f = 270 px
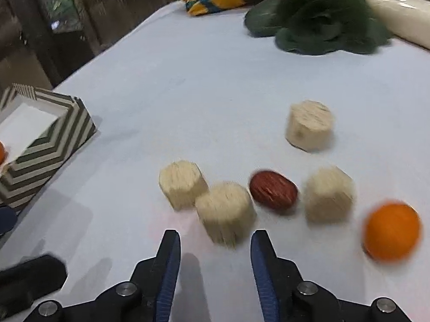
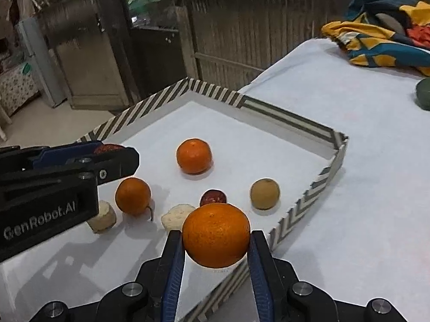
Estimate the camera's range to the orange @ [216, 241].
Around 10.9 centimetres
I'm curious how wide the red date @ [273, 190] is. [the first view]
Around 2.0 centimetres
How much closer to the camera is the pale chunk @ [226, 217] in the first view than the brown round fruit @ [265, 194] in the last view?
7.8 centimetres
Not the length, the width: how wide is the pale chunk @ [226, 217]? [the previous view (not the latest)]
Around 2.8 centimetres
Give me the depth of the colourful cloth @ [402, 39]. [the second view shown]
Around 34.8 centimetres
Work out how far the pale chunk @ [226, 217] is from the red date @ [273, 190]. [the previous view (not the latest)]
Around 3.0 centimetres
